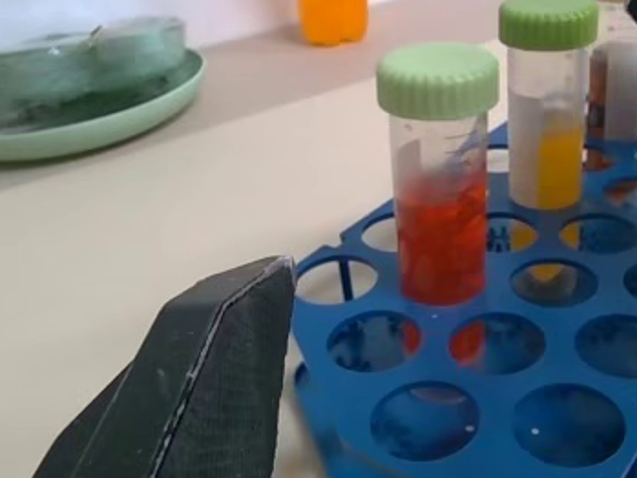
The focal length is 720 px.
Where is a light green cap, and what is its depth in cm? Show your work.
Pixel: (433, 79)
Edges: (378, 81), (497, 81)
Apparent size = 497 - 378 = 119 px
Real size: about 3.2 cm
Distance = focal length * real size / apparent size = 720 * 3.2 / 119 = 19.4 cm
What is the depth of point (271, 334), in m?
0.091
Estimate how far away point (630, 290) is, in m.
0.225
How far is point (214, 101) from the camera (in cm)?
54.6
